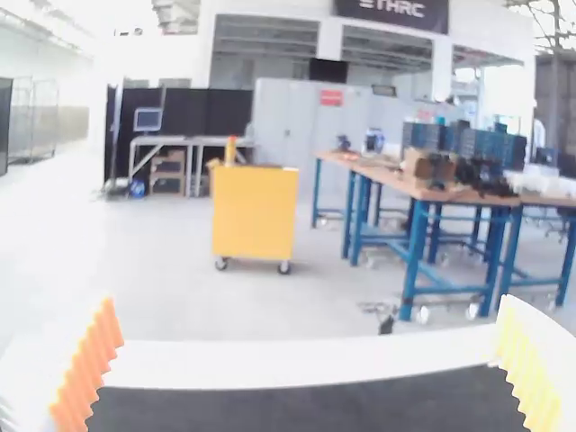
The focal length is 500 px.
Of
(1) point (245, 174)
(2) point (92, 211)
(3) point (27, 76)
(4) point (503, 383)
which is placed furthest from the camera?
(3) point (27, 76)

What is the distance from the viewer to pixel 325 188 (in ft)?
20.387

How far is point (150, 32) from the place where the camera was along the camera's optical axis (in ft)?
24.893

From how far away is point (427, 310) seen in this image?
3.095m

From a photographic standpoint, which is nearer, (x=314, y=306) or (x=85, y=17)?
(x=314, y=306)

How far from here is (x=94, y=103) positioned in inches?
315.63

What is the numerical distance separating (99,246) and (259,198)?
5.138ft

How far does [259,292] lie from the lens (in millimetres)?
3335

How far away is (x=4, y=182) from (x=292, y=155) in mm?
4479

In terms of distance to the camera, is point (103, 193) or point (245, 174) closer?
point (245, 174)

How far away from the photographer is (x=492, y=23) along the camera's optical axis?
6.886m

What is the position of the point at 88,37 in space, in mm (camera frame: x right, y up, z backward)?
(-4116, 3482, -7720)

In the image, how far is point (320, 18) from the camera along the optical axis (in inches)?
270.95

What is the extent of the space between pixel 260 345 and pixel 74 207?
16.162ft

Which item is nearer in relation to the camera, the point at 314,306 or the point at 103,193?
the point at 314,306

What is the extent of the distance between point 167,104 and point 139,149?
0.801 meters

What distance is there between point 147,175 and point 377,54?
3823mm

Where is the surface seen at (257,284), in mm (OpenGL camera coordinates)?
(-371, -422, -3486)

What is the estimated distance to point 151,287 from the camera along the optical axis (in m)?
3.222

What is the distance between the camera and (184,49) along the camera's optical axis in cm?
739.8

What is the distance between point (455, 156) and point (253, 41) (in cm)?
474.3

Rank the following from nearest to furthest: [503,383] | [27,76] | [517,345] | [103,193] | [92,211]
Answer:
[517,345] < [503,383] < [92,211] < [103,193] < [27,76]

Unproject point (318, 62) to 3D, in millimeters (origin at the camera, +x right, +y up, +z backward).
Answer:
(111, 2337, -6833)
